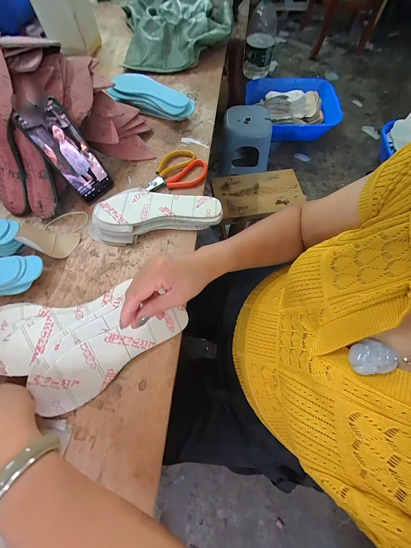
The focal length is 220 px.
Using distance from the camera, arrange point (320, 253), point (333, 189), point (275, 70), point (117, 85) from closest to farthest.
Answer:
point (320, 253)
point (117, 85)
point (333, 189)
point (275, 70)

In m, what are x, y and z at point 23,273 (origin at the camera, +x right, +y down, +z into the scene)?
(-0.302, 0.000, 0.361)

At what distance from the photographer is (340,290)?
0.699 feet

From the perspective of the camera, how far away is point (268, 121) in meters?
1.217

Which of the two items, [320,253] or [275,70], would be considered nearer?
[320,253]

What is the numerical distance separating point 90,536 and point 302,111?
6.506ft

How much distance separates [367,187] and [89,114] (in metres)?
0.489

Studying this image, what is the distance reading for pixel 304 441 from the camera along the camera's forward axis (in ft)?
0.659

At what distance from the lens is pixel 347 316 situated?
205 mm

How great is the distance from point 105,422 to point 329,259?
355 millimetres

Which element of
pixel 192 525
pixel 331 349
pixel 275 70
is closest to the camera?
pixel 331 349

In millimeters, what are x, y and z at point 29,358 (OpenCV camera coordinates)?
(-247, 119, 304)

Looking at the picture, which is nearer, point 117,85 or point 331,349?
point 331,349

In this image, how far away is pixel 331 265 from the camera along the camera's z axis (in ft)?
0.732

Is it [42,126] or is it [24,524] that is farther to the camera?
[42,126]

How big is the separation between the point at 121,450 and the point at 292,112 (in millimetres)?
1879

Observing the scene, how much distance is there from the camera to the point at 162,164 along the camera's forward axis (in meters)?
0.501

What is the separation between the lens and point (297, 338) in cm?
24.9

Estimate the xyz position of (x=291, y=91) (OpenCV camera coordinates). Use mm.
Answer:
(586, -1242, 1478)

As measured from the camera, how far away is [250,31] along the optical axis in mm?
1566

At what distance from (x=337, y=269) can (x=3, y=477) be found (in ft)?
1.242

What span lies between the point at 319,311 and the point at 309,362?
5.3 centimetres

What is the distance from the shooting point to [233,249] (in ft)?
1.038
